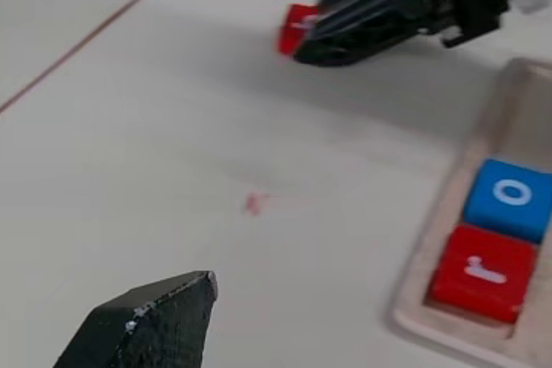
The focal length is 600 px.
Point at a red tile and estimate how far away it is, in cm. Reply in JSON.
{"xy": [482, 276], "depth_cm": 20.4}
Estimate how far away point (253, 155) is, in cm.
24.3
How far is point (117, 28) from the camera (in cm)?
29.5
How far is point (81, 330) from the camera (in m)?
0.073
